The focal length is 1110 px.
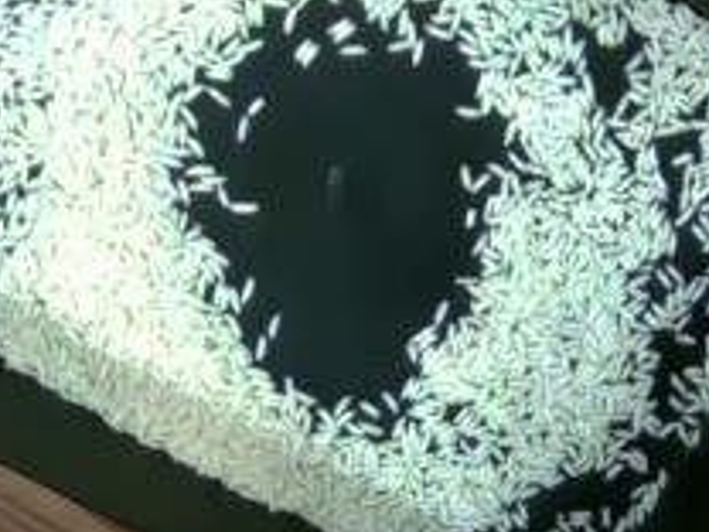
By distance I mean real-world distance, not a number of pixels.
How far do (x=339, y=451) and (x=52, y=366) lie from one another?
0.078 meters

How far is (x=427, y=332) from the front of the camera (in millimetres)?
292

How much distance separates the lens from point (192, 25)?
0.891 ft

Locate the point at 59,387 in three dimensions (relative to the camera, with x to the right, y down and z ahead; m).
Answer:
(-0.076, 0.031, 0.284)

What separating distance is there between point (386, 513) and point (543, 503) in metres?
0.044

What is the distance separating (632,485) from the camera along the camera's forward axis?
0.308m

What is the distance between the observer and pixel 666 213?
29.4 centimetres

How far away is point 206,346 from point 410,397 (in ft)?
0.183

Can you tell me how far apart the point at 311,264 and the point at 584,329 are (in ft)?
0.249

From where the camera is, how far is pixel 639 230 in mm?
294

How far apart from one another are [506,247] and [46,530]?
143mm

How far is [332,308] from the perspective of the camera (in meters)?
0.288

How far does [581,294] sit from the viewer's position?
29.5cm

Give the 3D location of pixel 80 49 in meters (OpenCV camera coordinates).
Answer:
(-0.066, -0.052, 0.270)

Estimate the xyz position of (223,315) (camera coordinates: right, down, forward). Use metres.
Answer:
(-0.034, 0.013, 0.285)

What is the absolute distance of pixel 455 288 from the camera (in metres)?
0.291

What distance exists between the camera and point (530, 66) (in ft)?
0.929

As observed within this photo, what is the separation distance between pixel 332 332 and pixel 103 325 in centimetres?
5.8
